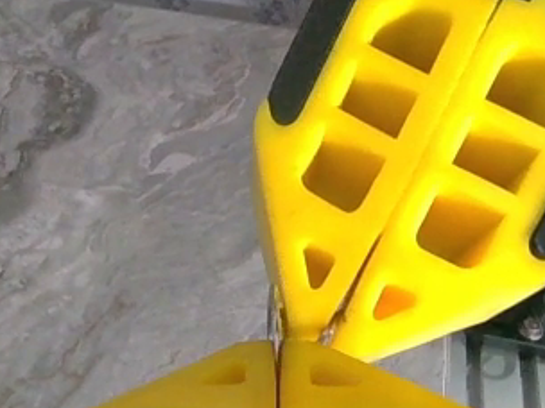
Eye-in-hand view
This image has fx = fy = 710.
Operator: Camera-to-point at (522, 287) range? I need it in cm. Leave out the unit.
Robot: 10.2
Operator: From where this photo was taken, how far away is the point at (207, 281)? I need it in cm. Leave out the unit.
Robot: 44.0
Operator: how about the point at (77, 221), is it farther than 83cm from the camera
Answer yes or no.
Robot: No
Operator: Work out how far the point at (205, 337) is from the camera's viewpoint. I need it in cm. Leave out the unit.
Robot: 41.0
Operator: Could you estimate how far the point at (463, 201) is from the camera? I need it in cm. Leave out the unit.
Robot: 10.4
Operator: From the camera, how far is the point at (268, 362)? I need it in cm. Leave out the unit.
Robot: 8.5
